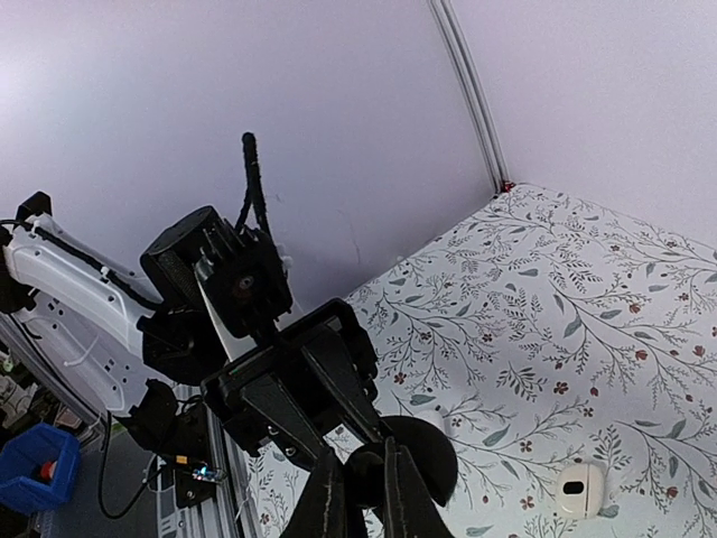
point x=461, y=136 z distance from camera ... 742 mm
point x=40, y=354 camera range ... 555 mm
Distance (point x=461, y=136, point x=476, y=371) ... 503 mm
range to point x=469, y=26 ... 599 mm
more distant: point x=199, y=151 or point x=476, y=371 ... point x=199, y=151
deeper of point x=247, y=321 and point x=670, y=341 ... point x=670, y=341
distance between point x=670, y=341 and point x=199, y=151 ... 722 mm
